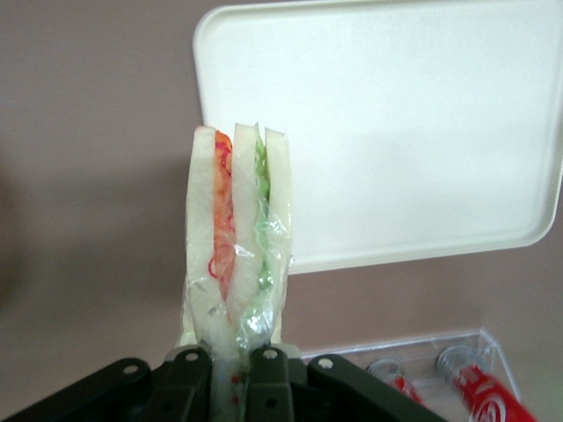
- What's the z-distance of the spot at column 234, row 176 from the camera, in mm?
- Roughly 150 mm.
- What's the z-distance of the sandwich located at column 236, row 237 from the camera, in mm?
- Roughly 137 mm.
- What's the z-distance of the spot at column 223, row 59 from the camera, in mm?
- Roughly 328 mm.
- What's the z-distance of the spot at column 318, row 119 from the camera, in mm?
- Roughly 353 mm.
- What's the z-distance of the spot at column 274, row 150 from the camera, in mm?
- Roughly 163 mm.
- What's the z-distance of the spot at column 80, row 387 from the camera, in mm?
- Roughly 97 mm.
